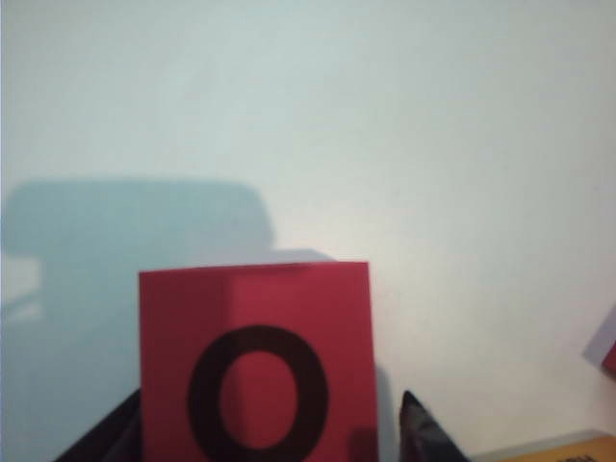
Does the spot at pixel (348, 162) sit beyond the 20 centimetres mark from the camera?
no
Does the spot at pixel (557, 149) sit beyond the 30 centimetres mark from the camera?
no
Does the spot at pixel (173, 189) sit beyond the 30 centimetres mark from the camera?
no
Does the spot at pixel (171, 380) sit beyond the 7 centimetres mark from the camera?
yes
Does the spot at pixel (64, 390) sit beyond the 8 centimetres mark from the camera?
yes
